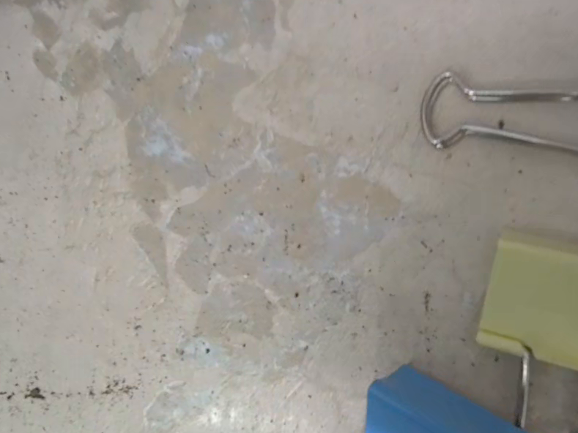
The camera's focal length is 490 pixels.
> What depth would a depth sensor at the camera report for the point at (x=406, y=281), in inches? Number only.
6.0
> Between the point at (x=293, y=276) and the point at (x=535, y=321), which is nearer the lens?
point at (x=535, y=321)
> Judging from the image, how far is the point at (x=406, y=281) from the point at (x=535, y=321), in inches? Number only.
1.6
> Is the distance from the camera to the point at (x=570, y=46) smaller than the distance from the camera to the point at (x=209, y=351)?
yes
